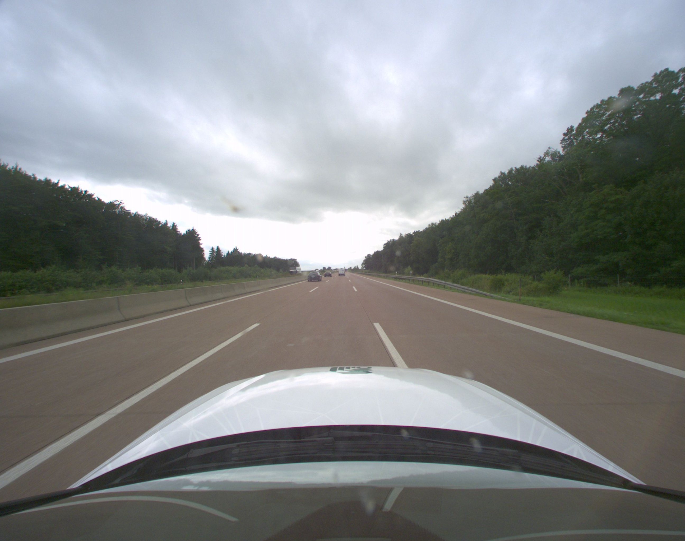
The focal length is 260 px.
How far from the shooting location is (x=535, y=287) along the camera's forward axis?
837 inches

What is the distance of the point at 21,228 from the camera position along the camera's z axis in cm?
4961

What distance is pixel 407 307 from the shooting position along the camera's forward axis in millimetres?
10514

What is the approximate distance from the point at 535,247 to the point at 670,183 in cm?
1630

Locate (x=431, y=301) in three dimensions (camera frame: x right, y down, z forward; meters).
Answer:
(4.07, 1.55, 12.45)

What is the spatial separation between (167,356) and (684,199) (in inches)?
1494

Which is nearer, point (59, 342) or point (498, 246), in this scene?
point (59, 342)

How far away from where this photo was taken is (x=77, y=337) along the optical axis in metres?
6.22

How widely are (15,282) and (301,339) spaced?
51.7 meters

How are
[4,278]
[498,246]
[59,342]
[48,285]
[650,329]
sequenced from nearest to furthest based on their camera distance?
[59,342] < [650,329] < [4,278] < [48,285] < [498,246]

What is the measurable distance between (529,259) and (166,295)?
168 ft

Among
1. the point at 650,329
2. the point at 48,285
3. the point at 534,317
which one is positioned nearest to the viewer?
the point at 650,329

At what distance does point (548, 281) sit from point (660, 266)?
13.8 m

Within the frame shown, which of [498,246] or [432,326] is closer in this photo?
[432,326]

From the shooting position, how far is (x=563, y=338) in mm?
5575

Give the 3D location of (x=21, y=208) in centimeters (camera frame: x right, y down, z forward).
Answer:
(-6251, -1149, 4915)

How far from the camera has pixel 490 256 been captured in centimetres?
5013

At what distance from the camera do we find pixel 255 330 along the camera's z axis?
6.78 meters

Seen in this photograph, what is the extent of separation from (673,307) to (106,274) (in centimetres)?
7211

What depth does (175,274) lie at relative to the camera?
66079 millimetres

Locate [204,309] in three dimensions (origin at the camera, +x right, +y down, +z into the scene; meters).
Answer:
(-6.02, 1.67, 10.77)

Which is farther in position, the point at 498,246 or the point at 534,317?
the point at 498,246

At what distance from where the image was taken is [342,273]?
79975 mm
